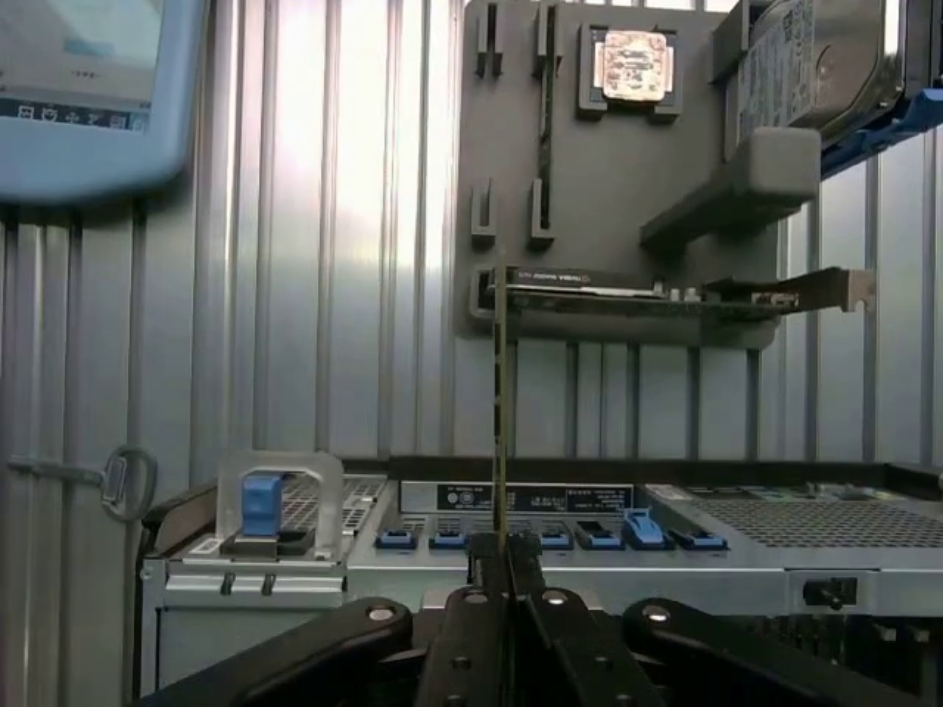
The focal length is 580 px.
The width of the square silver processor chip @ column 637, row 69 is 4cm.
In camera coordinates, the white label @ column 777, row 67 has a depth of 30cm.
Taking depth into account, the square silver processor chip @ column 637, row 69 and the white label @ column 777, row 67 are 8cm apart.
The square silver processor chip @ column 637, row 69 has a depth from the camera of 36cm.
